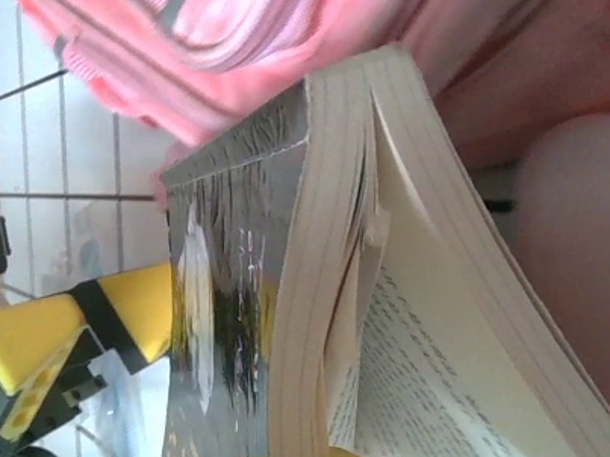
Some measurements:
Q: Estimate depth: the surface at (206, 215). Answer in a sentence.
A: I'd estimate 17.8 cm.
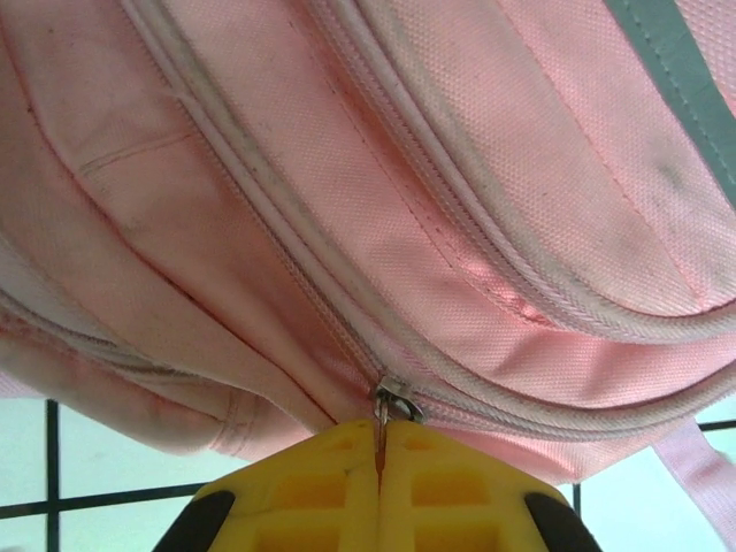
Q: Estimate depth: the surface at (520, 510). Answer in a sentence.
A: I'd estimate 6.0 cm.
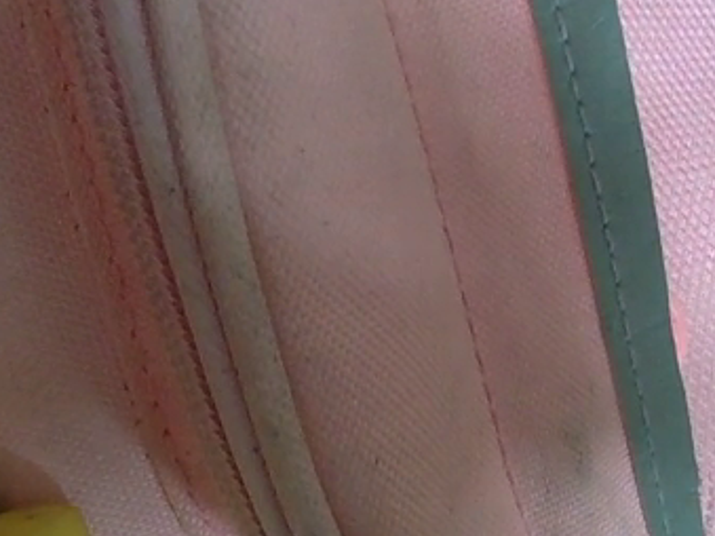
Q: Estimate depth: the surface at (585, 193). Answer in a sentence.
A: I'd estimate 10.2 cm.
